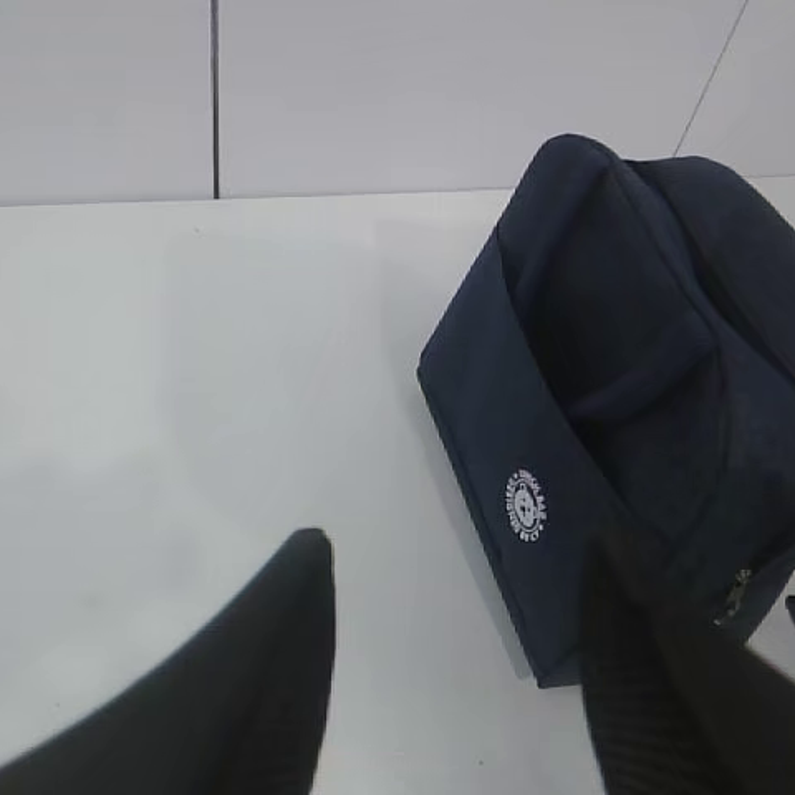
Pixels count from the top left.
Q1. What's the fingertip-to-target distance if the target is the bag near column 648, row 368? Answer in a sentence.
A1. The separation between the fingertips and the bag near column 648, row 368 measures 226 millimeters.

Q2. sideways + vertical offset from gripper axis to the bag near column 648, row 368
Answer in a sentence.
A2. The alignment correction needed for the bag near column 648, row 368 in the gripper's own frame is 79 millimeters right and 44 millimeters down.

